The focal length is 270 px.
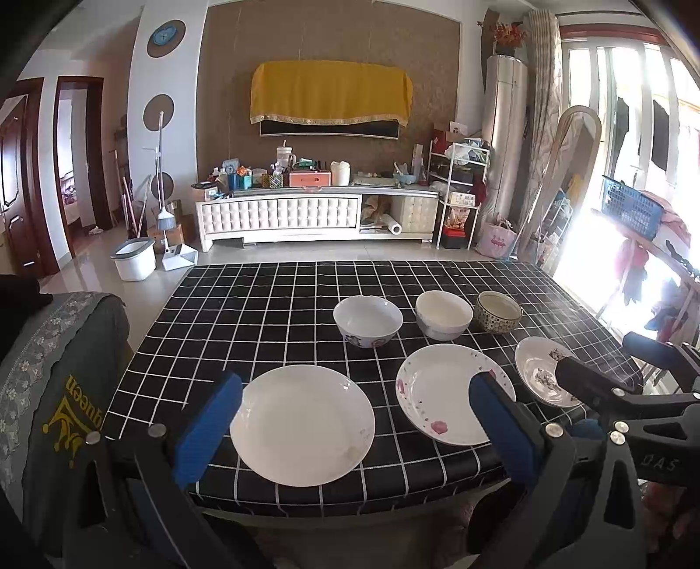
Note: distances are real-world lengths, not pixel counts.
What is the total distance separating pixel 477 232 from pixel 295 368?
6.773ft

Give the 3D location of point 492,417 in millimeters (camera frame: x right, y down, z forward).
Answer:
(54, 48, 85)

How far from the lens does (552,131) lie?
1.396m

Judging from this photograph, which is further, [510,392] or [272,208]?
[272,208]

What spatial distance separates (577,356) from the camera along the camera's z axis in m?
0.440

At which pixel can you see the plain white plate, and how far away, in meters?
(302, 424), 0.315 meters

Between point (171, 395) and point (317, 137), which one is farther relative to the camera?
point (317, 137)

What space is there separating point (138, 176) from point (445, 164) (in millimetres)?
2521

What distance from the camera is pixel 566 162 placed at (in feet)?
5.256

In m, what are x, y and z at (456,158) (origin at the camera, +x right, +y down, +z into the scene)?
(0.732, -0.961, 1.647)

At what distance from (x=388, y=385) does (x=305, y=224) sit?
158.3cm

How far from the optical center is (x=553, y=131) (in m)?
1.389

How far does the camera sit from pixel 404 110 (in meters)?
1.681

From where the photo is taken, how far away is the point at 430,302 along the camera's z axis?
0.513 metres

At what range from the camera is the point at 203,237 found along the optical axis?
1683mm

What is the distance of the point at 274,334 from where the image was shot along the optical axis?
47.3 cm

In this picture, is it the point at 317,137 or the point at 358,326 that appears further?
the point at 317,137

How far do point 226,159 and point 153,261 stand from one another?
0.955 metres
